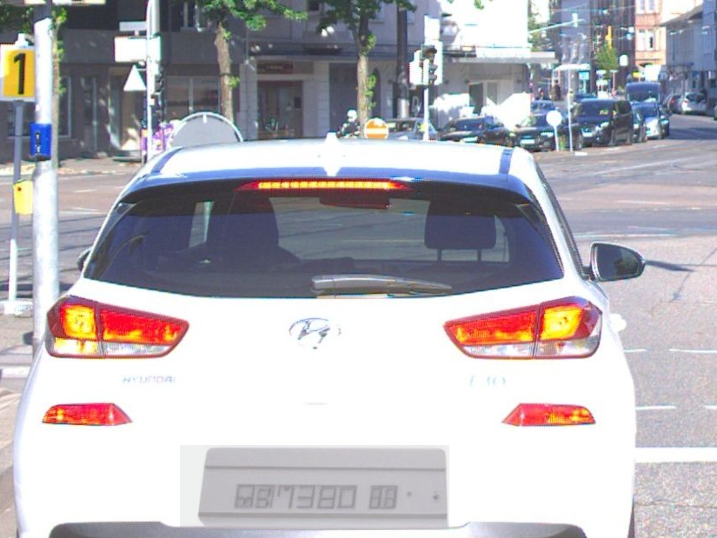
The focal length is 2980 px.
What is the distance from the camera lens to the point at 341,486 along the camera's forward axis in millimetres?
8124

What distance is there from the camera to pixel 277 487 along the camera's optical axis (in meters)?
8.13

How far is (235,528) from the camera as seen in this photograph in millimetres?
8118

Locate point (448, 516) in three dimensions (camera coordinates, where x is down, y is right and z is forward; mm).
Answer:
(665, 246, 8089)

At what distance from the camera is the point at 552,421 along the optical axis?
8.14m

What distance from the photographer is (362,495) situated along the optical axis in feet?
26.7

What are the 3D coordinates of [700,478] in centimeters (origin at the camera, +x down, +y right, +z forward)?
(90, 148, 1285)

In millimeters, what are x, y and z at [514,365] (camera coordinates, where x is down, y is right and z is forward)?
(264, 429, 8192)

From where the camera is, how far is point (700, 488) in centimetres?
1258

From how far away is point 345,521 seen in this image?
8.25 meters

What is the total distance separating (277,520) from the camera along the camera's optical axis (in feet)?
26.4

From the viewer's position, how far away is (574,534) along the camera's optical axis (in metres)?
8.10
